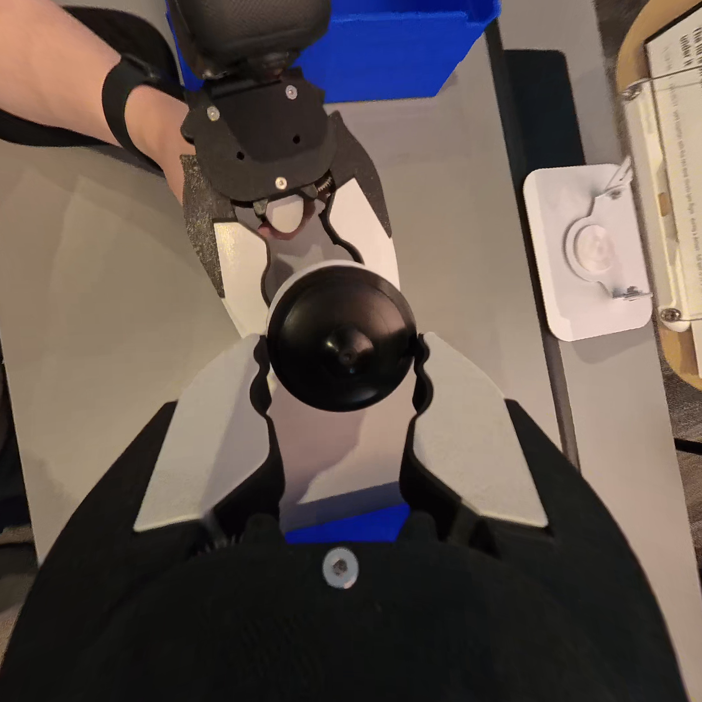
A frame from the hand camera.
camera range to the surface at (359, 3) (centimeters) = 36.8
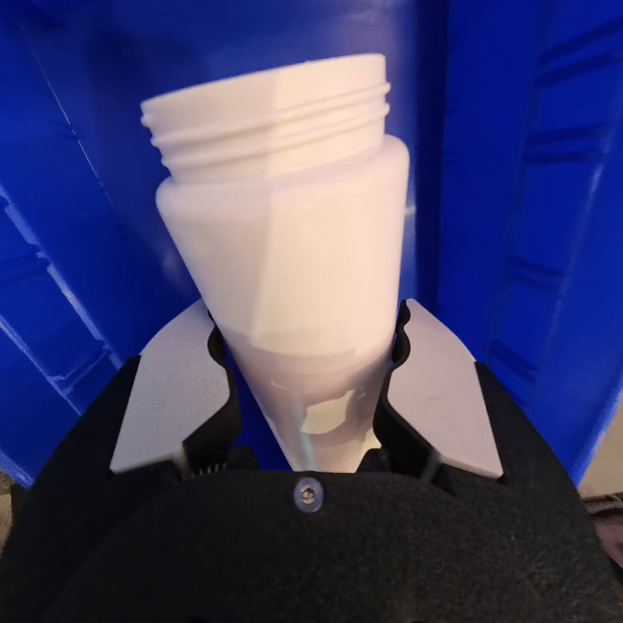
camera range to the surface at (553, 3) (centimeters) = 8.0
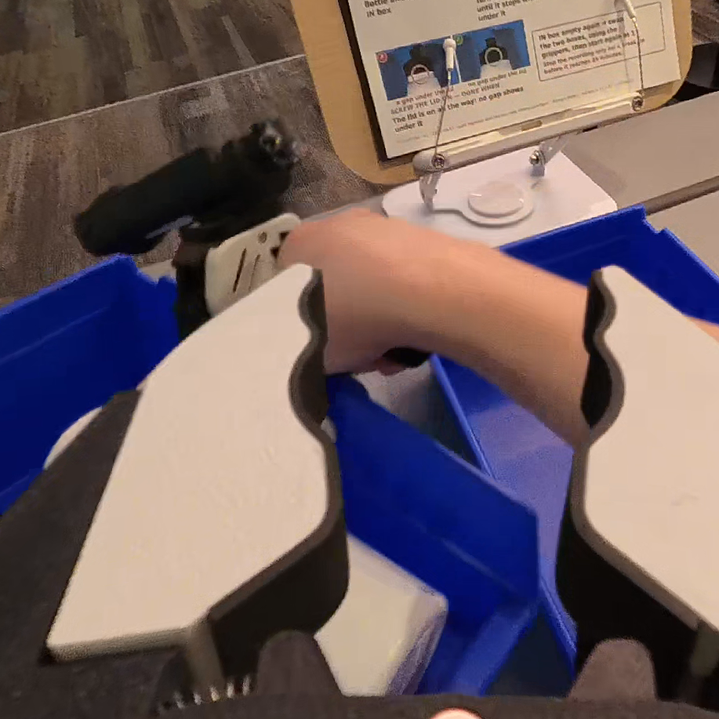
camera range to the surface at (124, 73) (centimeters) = 295.8
